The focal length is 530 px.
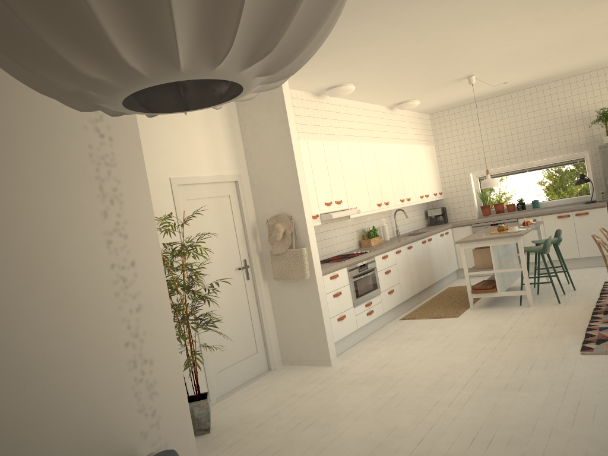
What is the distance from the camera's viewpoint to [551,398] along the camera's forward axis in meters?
3.55

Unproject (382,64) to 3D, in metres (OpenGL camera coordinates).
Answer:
(0.81, 1.65, -5.43)

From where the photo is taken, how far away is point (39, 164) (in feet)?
5.89

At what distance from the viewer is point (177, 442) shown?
2.11 m

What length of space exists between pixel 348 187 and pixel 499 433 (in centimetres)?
383

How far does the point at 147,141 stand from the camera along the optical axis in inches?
175

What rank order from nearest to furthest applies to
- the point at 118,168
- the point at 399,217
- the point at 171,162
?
1. the point at 118,168
2. the point at 171,162
3. the point at 399,217

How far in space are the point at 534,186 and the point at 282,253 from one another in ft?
17.8

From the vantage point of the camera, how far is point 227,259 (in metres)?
5.11

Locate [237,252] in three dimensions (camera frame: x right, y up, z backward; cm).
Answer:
(-66, -28, -524)

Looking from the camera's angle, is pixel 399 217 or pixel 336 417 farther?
pixel 399 217

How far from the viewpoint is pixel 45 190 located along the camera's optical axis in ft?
5.90

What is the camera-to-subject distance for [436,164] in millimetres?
9340

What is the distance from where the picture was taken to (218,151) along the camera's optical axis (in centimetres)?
516

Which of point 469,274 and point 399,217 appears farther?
point 399,217

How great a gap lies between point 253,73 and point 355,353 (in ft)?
16.8

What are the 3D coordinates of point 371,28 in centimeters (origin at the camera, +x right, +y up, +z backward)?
(55, 158, -427)

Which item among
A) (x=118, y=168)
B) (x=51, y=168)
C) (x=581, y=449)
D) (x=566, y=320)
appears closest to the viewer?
(x=51, y=168)

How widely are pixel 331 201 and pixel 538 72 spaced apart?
3.68m

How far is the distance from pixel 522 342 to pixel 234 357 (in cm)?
269

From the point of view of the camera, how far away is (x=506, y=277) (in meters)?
6.71

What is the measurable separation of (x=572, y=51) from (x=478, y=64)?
4.12 feet

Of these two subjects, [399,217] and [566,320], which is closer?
[566,320]
